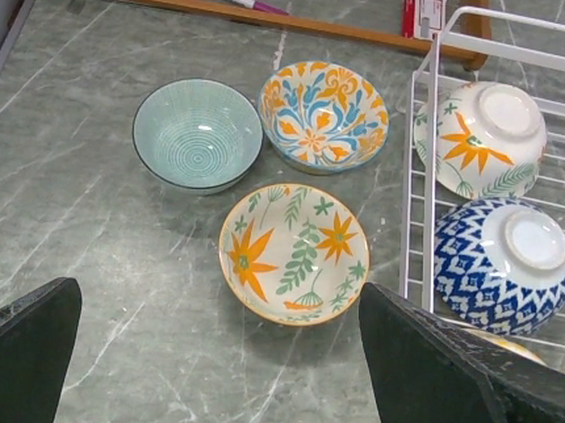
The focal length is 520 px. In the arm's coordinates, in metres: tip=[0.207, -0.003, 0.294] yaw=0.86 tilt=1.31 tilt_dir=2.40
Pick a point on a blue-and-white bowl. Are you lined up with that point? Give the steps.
Blue-and-white bowl: pixel (505, 263)
Spot straight below the gripper: (191, 402)
Offset right in the picture ~ 0.222 m
Offset up in the picture ~ 0.089 m
Picture right, in the arm's axes = (cos(yaw), sin(yaw)) = (cos(0.86), sin(0.86)) = (0.652, 0.758)
Picture up, in the arm's axes = (-sin(yaw), cos(yaw)) = (-0.758, 0.652)
Move = offset right * picture right + offset up * picture up = 0.222 * (0.652, 0.758) + 0.089 * (-0.758, 0.652) = (0.077, 0.226) m
Target = tip + move = (0.207, -0.003) + (0.077, 0.226) = (0.284, 0.223) m
Length of the move = sqrt(0.077**2 + 0.226**2) = 0.239 m
Lined up (within 0.02 m)? 0.239 >= 0.02, so no
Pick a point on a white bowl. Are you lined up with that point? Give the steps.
White bowl: pixel (490, 124)
Spot straight below the gripper: (191, 402)
Offset right in the picture ~ 0.235 m
Offset up in the picture ~ 0.210 m
Picture right, in the arm's axes = (cos(yaw), sin(yaw)) = (cos(0.86), sin(0.86)) = (0.652, 0.758)
Picture up, in the arm's axes = (-sin(yaw), cos(yaw)) = (-0.758, 0.652)
Move = offset right * picture right + offset up * picture up = 0.235 * (0.652, 0.758) + 0.210 * (-0.758, 0.652) = (-0.006, 0.315) m
Target = tip + move = (0.207, -0.003) + (-0.006, 0.315) = (0.201, 0.312) m
Length of the move = sqrt((-0.006)**2 + 0.315**2) = 0.315 m
Lined up (within 0.02 m)? 0.315 >= 0.02, so no
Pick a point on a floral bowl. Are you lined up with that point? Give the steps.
Floral bowl: pixel (292, 248)
Spot straight below the gripper: (191, 402)
Offset right in the picture ~ 0.084 m
Offset up in the picture ~ 0.131 m
Picture right, in the arm's axes = (cos(yaw), sin(yaw)) = (cos(0.86), sin(0.86)) = (0.652, 0.758)
Picture up, in the arm's axes = (-sin(yaw), cos(yaw)) = (-0.758, 0.652)
Move = offset right * picture right + offset up * picture up = 0.084 * (0.652, 0.758) + 0.131 * (-0.758, 0.652) = (-0.045, 0.149) m
Target = tip + move = (0.207, -0.003) + (-0.045, 0.149) = (0.162, 0.146) m
Length of the move = sqrt((-0.045)**2 + 0.149**2) = 0.156 m
Lined up (within 0.02 m)? 0.156 >= 0.02, so no
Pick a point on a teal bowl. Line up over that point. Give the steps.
Teal bowl: pixel (195, 128)
Spot straight below the gripper: (191, 402)
Offset right in the picture ~ -0.006 m
Offset up in the picture ~ 0.238 m
Picture right, in the arm's axes = (cos(yaw), sin(yaw)) = (cos(0.86), sin(0.86)) = (0.652, 0.758)
Picture up, in the arm's axes = (-sin(yaw), cos(yaw)) = (-0.758, 0.652)
Move = offset right * picture right + offset up * picture up = -0.006 * (0.652, 0.758) + 0.238 * (-0.758, 0.652) = (-0.184, 0.151) m
Target = tip + move = (0.207, -0.003) + (-0.184, 0.151) = (0.023, 0.148) m
Length of the move = sqrt((-0.184)**2 + 0.151**2) = 0.238 m
Lined up to begin with (within 0.02 m)? 0.238 >= 0.02, so no
